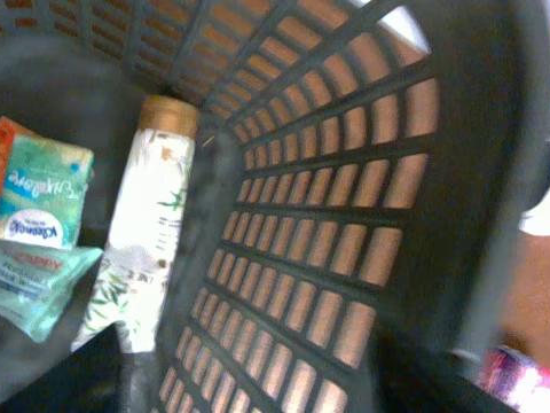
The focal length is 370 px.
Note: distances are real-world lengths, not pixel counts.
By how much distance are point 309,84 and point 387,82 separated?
0.184ft

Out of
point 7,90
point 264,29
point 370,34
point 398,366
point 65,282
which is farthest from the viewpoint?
point 7,90

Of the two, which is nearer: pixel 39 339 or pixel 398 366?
pixel 398 366

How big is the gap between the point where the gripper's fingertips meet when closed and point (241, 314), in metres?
0.17

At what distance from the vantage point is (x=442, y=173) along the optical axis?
156 millimetres

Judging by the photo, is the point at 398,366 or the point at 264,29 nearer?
the point at 398,366

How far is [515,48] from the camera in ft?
0.45

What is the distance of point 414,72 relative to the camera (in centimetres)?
17.8

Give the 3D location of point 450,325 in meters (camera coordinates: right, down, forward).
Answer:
(0.060, 0.041, 0.131)

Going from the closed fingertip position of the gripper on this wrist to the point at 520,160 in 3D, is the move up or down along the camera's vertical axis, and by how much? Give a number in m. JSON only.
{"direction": "up", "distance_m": 0.050}

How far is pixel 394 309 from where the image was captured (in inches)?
6.00

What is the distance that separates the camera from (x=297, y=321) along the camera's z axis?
204mm

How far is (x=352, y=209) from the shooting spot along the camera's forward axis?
198mm

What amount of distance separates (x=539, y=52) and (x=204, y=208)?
27.5 cm

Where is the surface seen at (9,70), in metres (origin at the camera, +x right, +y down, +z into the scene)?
(-0.218, -0.112, 0.290)

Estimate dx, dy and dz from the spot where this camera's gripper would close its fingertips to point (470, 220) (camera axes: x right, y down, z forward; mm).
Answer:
(77, -29, 43)

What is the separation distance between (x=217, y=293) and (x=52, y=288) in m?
0.12

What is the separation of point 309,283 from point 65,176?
179mm

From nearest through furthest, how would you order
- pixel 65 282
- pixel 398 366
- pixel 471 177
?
pixel 398 366 < pixel 471 177 < pixel 65 282

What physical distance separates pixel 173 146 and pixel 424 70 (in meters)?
0.20

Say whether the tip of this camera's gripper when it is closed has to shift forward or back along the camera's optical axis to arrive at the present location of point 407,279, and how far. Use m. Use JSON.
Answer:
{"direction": "forward", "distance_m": 0.058}

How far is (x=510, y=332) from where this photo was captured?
55.7 centimetres

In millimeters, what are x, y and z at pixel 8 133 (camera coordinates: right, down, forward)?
(-192, -52, 255)

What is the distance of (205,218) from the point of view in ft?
1.15

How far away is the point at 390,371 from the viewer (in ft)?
0.27

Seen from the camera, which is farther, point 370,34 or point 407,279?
point 370,34
